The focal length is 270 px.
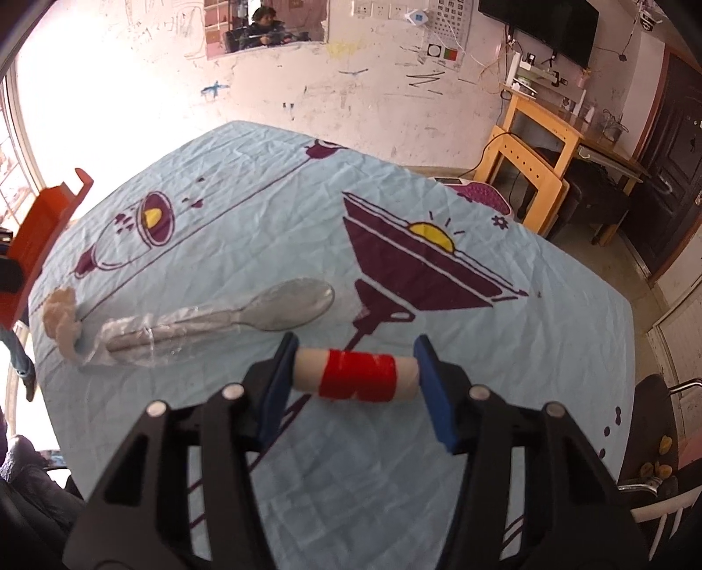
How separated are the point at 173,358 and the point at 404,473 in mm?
139

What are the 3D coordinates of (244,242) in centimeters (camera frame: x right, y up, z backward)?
(-8.1, 2.5, -18.5)

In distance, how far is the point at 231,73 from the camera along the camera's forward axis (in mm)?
922

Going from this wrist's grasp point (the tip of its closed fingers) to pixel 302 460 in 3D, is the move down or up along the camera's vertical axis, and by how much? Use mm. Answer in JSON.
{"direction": "down", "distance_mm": 49}

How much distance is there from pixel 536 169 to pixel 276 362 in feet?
4.958

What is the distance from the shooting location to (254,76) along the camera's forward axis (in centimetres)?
97.0

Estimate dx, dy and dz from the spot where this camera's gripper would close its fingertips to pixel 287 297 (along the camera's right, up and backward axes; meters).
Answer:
(-0.042, 0.024, -0.029)

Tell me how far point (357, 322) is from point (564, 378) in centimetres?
14.6

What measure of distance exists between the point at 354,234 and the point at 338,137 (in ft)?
4.469

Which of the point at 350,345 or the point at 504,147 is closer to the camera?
the point at 350,345

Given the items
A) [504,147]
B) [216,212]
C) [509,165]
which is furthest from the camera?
[509,165]

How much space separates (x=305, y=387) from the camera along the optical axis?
10.5cm

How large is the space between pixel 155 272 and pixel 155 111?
4.777ft

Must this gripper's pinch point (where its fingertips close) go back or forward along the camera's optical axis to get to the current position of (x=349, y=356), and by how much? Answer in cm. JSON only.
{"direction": "back", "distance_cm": 1.8}

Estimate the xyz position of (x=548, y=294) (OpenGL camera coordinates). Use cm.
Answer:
(15.1, -1.4, -17.2)

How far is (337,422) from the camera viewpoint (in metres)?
0.117

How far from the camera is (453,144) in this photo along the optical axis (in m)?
1.445

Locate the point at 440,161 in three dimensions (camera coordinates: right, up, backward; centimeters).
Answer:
(53.4, 72.8, -153.4)

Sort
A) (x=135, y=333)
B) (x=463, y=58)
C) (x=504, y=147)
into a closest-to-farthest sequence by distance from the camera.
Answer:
1. (x=135, y=333)
2. (x=463, y=58)
3. (x=504, y=147)

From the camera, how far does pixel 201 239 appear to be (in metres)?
0.185

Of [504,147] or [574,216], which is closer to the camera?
[574,216]

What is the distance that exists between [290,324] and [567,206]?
4.844ft

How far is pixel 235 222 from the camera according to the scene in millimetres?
198

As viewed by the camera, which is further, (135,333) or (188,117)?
(188,117)

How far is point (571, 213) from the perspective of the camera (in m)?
1.027

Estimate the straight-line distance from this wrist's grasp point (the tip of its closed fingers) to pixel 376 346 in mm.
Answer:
18

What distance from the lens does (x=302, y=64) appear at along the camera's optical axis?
0.978m
